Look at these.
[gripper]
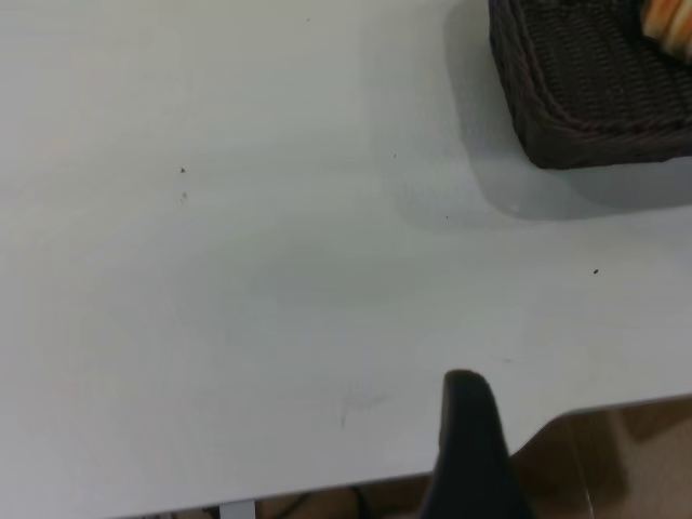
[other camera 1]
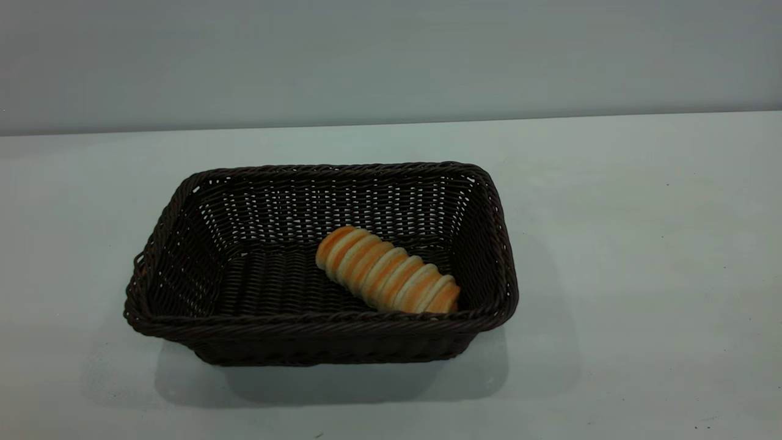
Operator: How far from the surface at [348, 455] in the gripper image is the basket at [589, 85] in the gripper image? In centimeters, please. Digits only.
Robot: 31.9
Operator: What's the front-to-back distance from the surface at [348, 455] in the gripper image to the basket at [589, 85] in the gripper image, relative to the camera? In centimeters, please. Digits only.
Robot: 9.6
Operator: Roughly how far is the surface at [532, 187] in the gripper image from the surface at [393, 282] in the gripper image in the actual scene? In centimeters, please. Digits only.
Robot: 12.8
